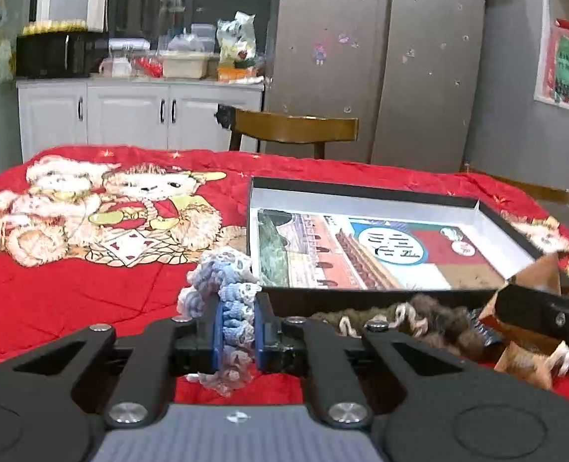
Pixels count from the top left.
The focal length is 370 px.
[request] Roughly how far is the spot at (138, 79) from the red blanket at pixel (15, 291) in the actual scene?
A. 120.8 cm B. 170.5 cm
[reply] B
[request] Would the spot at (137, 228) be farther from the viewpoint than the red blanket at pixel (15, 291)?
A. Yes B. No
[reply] A
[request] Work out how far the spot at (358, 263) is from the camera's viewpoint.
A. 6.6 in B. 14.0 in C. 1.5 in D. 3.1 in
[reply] B
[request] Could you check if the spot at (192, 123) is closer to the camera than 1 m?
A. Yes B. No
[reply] B
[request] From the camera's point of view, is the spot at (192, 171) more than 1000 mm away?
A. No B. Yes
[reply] A
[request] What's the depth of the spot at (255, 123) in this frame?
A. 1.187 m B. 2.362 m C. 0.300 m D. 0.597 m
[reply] A
